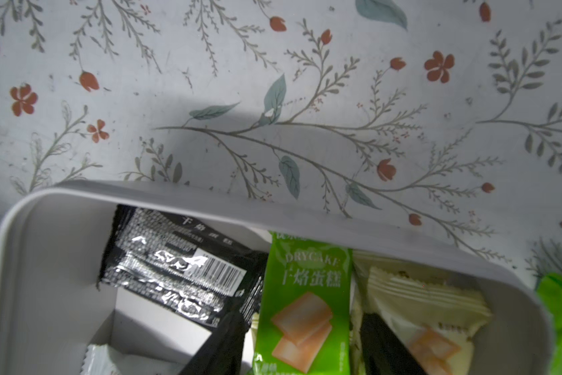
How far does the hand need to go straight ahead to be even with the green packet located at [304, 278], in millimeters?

17

